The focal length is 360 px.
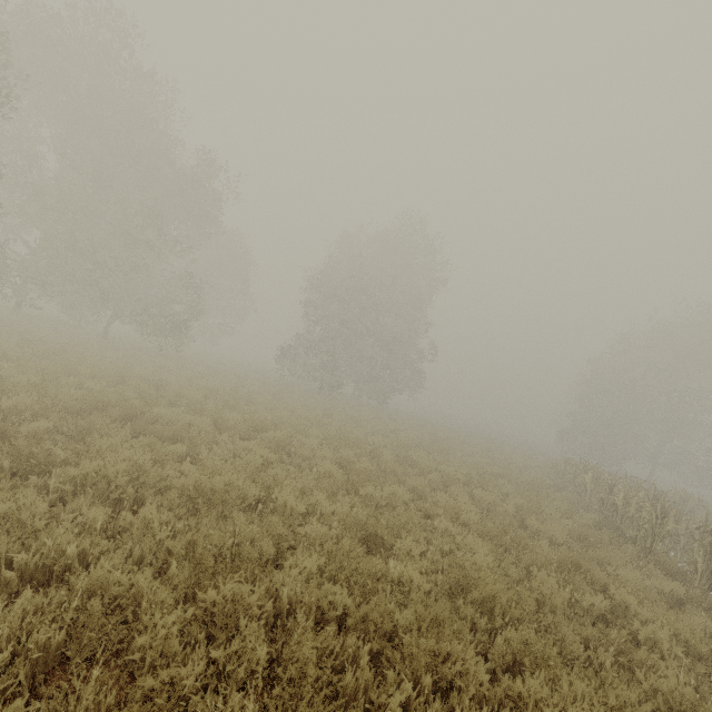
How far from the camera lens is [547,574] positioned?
6156 millimetres

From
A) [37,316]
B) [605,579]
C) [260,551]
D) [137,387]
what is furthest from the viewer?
[37,316]

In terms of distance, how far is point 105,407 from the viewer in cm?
898

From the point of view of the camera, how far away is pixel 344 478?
8.27m

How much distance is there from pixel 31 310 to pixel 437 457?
109ft

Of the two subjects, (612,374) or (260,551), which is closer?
(260,551)

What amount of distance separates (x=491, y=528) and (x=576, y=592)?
5.67 ft

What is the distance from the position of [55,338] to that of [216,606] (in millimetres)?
20190

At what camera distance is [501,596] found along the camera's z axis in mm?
4809

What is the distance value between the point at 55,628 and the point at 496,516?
28.6ft

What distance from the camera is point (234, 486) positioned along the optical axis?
6.08 metres

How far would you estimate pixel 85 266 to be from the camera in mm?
20078

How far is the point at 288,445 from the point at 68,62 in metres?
26.4

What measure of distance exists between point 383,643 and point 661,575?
27.0 ft

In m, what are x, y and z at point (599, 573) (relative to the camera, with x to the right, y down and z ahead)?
(4.97, 4.45, 7.29)

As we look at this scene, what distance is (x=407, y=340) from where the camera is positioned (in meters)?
32.1

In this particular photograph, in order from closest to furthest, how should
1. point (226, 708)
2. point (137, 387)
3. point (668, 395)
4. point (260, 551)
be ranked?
point (226, 708) < point (260, 551) < point (137, 387) < point (668, 395)

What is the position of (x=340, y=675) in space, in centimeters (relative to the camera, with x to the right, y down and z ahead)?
(-14, 291, 324)

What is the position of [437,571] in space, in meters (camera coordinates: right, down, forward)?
(1.34, 3.53, 5.84)

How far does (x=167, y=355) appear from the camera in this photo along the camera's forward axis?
78.2ft

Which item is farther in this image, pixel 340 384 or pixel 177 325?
pixel 340 384

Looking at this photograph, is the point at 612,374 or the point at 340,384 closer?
the point at 340,384

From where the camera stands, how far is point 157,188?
22391mm
